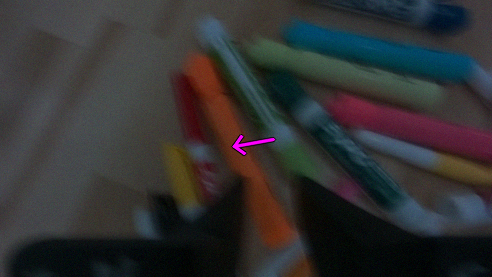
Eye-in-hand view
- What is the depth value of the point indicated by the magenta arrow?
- About 14.6cm
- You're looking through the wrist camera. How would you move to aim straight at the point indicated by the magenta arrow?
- Left: 1.8cm, then up: 0.1cm
